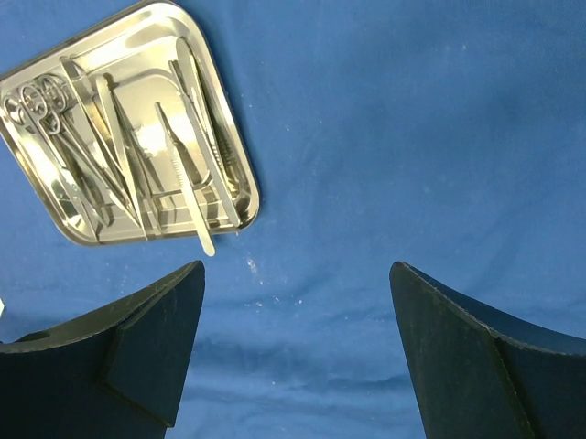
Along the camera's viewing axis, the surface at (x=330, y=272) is 28.1 centimeters out.
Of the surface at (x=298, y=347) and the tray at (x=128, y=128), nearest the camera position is the tray at (x=128, y=128).
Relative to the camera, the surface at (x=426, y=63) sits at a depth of 19.0 centimeters.
